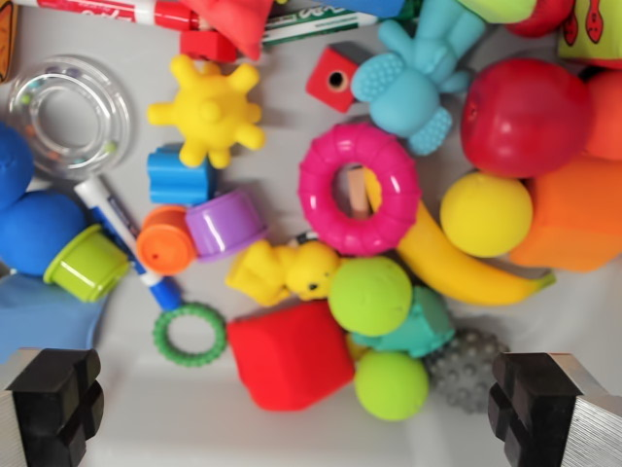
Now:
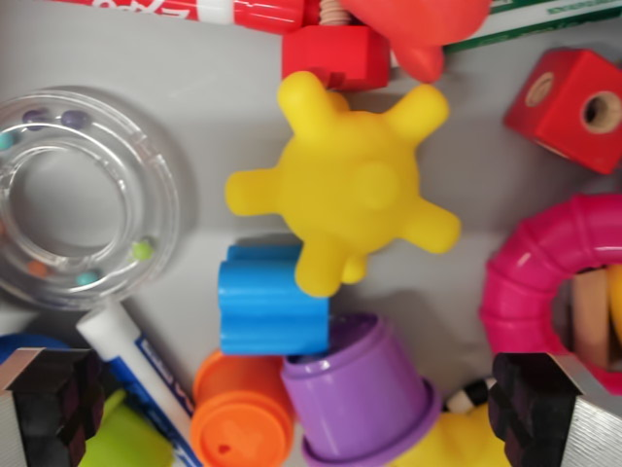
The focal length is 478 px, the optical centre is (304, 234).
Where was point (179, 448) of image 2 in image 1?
[132, 260]
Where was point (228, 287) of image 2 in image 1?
[153, 166]
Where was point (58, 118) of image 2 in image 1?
[64, 72]
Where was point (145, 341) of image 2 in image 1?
[113, 199]
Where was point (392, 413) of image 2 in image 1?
[236, 232]
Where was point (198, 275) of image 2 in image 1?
[142, 164]
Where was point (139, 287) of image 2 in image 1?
[108, 168]
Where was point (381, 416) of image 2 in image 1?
[230, 233]
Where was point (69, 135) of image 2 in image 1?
[69, 81]
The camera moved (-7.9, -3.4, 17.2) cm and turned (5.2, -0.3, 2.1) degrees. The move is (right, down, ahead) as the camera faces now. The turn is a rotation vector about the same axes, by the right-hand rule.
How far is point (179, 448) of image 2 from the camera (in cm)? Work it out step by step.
Match in image 1: (132, 260)
Lens distortion: small
With the camera's turn undone = (132, 260) rotated by (-5.2, 0.3, -2.1) degrees = (135, 310)
Parallax in y = 310 − 448 = -138 px
Pixels from centre = 310 − 234 = 76 px
Depth = (focal length × move down − pixels from centre × move ahead) / parallax = (478 × (-3.4) − 76 × 17.2) / (-138) = (-1625.2 − 1307.2) / (-138) = -2932.4 / (-138) = 21.2 cm
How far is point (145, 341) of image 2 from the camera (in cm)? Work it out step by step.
Match in image 1: (113, 199)
Lens distortion: small
With the camera's turn undone = (113, 199) rotated by (-5.2, 0.3, -2.1) degrees = (116, 249)
Parallax in y = 249 − 341 = -92 px
Pixels from centre = 249 − 234 = 15 px
Depth = (focal length × move down − pixels from centre × move ahead) / parallax = (478 × (-3.4) − 15 × 17.2) / (-92) = (-1625.2 − 258) / (-92) = -1883.2 / (-92) = 20.5 cm
